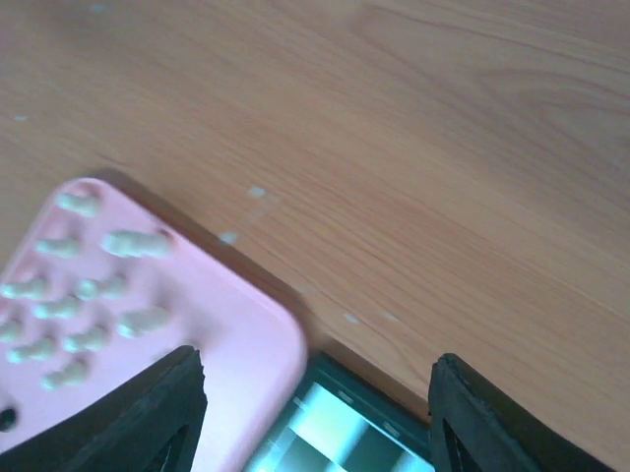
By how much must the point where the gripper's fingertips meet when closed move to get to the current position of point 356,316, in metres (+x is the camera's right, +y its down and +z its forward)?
(0.026, 0.018, 0.154)

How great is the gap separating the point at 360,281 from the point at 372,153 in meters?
0.085

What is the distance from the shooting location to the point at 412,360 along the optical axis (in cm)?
24.1

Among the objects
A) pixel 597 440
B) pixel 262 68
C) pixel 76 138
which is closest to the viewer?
pixel 597 440

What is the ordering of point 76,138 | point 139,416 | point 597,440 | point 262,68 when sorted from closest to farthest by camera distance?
point 139,416
point 597,440
point 262,68
point 76,138

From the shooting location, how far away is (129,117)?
0.958ft

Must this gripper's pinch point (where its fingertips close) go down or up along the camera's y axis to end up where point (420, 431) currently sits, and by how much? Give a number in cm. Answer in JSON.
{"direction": "down", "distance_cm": 7.9}

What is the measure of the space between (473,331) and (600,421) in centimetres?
8.4

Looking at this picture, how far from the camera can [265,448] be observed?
0.236 meters

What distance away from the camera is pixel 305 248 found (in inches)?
10.20

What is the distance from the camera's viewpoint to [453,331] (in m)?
0.238

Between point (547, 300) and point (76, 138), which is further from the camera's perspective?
point (76, 138)

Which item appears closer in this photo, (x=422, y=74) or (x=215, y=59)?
(x=422, y=74)

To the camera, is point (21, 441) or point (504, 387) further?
point (21, 441)

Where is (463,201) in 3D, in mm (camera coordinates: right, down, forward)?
(94, -22, 244)

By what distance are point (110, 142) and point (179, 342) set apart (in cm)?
16.1

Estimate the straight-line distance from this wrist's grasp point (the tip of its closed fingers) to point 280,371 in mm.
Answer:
168

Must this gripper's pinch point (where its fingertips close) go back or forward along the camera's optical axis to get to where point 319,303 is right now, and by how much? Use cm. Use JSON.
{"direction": "forward", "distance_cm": 15.9}

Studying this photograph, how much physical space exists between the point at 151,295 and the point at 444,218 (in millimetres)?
208

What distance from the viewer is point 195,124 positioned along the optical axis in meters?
0.282

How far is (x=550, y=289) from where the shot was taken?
0.230 m

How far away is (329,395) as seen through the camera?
0.761 feet

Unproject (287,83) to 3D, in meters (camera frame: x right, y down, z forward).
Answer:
(-0.020, -0.108, 0.272)

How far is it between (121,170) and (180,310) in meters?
0.116

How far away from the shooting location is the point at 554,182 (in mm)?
235

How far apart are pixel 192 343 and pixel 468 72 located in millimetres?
259

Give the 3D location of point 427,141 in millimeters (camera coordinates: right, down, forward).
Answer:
(73, -62, 251)
